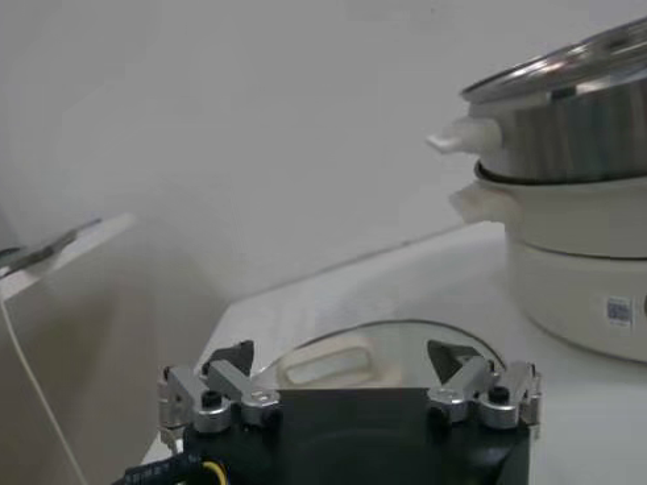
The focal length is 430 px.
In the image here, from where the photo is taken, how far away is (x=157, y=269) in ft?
2.434

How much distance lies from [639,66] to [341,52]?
1.521 feet

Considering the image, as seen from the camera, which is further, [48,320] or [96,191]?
[48,320]

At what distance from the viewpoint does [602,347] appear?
32.4 cm

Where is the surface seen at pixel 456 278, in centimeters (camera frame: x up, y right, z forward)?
(-4.6, 16.8, 54.8)

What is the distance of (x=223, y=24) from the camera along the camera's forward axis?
62.7cm

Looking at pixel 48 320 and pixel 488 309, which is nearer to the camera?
pixel 488 309

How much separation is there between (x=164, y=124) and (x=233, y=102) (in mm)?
117

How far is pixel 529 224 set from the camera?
33.7 centimetres

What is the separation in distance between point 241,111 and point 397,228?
1.009ft

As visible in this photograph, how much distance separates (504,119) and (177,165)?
0.524 m

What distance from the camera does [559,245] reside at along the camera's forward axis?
1.052 feet

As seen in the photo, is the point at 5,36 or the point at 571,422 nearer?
the point at 571,422

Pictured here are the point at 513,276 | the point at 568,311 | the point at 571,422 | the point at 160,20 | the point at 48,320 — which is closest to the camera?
the point at 571,422

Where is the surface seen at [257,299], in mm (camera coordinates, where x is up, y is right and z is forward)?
(-96, -110, 722)

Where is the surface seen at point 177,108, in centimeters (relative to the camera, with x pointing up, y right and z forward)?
(20.5, -22.5, 66.3)

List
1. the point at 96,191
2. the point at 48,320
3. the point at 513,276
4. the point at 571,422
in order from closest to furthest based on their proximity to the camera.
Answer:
the point at 571,422, the point at 513,276, the point at 96,191, the point at 48,320

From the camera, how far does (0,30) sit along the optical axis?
2.095ft

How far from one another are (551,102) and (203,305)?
63.5cm

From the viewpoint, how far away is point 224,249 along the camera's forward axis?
2.394 ft

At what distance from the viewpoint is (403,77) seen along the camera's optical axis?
641mm

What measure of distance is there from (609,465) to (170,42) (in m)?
0.696

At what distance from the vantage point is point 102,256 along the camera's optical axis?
737mm
